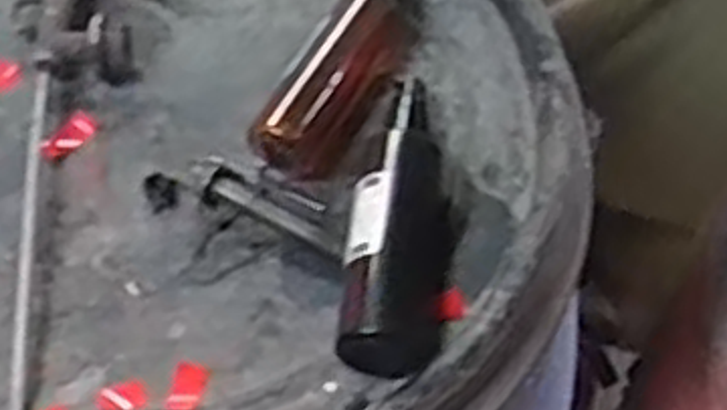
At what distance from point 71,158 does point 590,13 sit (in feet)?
1.254

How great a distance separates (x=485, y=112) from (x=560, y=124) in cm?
4.9

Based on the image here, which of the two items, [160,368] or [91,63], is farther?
[91,63]

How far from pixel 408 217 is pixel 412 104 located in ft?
0.219

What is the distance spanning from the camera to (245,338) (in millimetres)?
548

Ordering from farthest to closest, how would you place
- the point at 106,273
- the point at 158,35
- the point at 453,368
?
the point at 158,35 → the point at 106,273 → the point at 453,368

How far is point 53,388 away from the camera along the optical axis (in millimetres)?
537

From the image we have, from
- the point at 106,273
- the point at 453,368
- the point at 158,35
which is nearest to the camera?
the point at 453,368

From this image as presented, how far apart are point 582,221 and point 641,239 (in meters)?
0.418

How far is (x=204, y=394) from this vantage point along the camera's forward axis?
0.534 meters

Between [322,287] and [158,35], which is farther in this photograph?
[158,35]

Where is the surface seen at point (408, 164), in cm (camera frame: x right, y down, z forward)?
(2.0, -1.8, 55.2)

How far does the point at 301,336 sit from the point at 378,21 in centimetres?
16.7

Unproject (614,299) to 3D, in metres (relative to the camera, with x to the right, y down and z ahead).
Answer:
(0.220, 0.083, 1.074)

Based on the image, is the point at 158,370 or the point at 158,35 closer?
the point at 158,370

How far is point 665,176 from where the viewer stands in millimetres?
930

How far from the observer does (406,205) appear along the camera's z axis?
54.8cm

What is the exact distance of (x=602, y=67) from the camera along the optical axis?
870 mm

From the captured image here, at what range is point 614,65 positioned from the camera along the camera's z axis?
86.1 cm

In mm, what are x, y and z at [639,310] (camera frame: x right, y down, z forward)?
(241, 92, 1071)

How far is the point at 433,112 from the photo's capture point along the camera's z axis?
609 mm

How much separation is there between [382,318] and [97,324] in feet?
0.445

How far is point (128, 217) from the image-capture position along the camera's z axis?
589 mm
